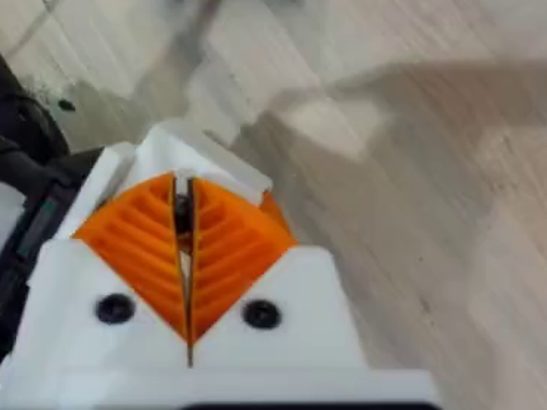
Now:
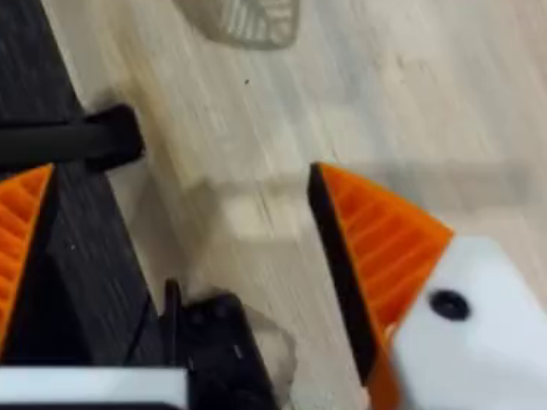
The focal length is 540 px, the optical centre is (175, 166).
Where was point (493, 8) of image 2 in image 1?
[508, 240]
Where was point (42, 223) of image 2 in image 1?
on the gripper
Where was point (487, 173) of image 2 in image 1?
out of view
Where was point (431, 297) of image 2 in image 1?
on the gripper
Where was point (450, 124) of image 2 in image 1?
[494, 358]
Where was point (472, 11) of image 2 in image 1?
[486, 245]
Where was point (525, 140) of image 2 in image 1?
out of view
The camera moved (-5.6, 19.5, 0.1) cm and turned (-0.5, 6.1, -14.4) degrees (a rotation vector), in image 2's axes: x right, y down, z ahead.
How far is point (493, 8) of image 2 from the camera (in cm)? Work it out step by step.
Same point in image 1: (508, 240)
Lens distortion: small
Without the rotation = (508, 240) rotated by (0.5, -6.1, 14.4) degrees = (407, 300)
Shift in y = 300 - 8 = 292 px
Pixels from centre = 300 - 166 = 134 px
Depth = (focal length · move down - pixels from centre · move ahead) / shift = (540 · 19.5 - 134 · 0.1) / 292 = (10530 - 13.4) / 292 = 10516.6 / 292 = 36.0 cm
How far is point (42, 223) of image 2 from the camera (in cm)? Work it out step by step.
Same point in image 1: it moves with the camera, so can't triangulate
Depth ≈ 18.0 cm
